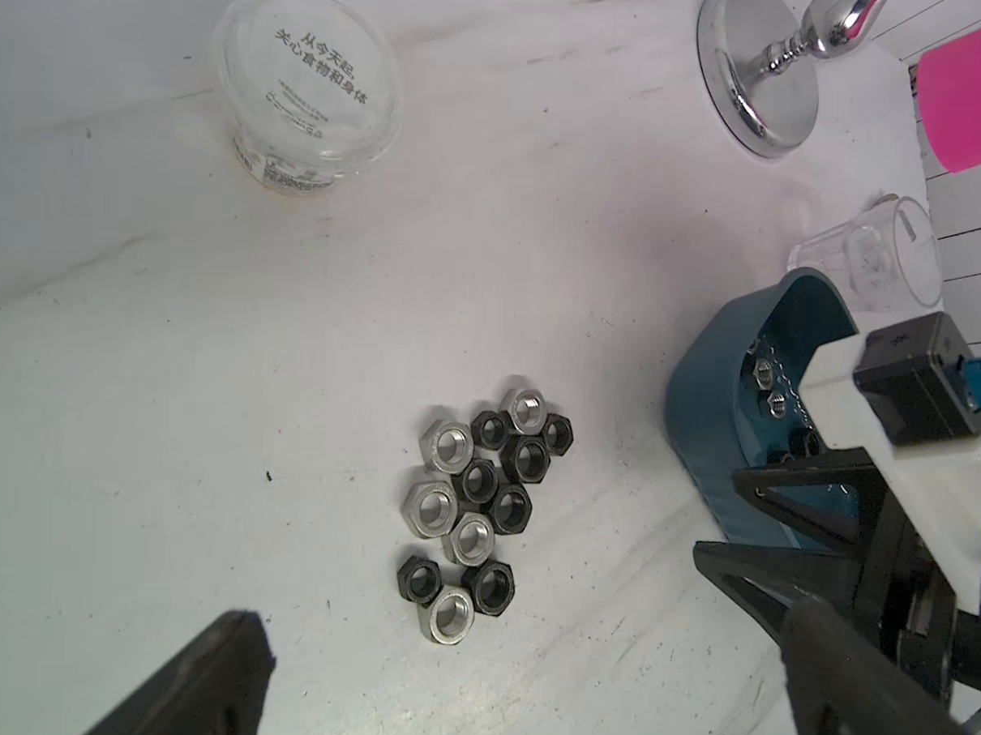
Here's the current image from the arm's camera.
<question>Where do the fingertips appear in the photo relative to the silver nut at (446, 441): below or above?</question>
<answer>below</answer>
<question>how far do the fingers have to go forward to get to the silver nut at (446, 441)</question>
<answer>162 mm</answer>
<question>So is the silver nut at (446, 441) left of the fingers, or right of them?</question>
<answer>left</answer>
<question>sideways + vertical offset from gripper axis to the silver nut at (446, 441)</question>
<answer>left by 31 mm and down by 91 mm</answer>
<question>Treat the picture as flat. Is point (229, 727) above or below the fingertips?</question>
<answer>below</answer>
